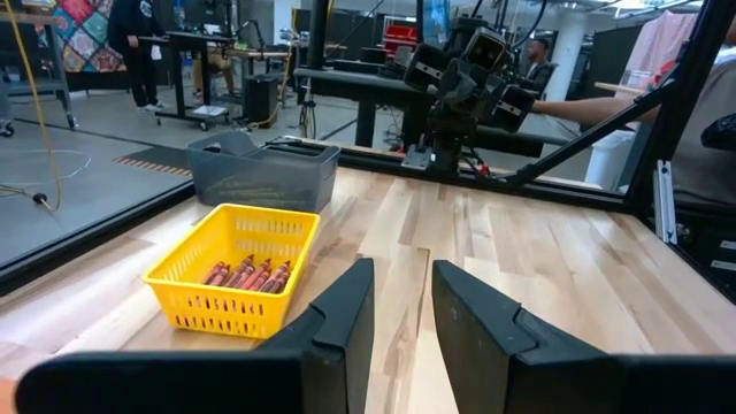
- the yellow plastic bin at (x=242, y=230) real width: 11.6 cm
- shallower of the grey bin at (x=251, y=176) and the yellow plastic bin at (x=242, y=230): the yellow plastic bin
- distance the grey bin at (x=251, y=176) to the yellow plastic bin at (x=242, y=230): 10.5 cm
